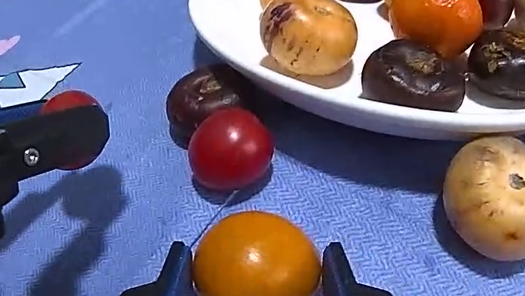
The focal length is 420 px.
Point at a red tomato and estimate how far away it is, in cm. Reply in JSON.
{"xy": [231, 150], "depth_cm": 15.2}
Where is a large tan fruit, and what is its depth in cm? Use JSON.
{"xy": [502, 202], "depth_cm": 11.6}
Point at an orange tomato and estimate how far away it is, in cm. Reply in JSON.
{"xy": [254, 267], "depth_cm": 10.9}
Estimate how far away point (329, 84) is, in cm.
19.1
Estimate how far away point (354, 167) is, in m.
0.168
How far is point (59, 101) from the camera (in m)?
0.141
